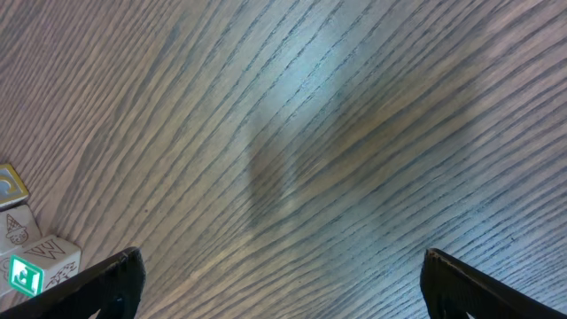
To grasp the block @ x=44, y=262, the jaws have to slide left.
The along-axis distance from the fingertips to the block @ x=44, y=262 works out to 0.086 m.
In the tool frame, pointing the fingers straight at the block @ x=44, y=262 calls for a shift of 0.175 m to the left and 0.086 m down.
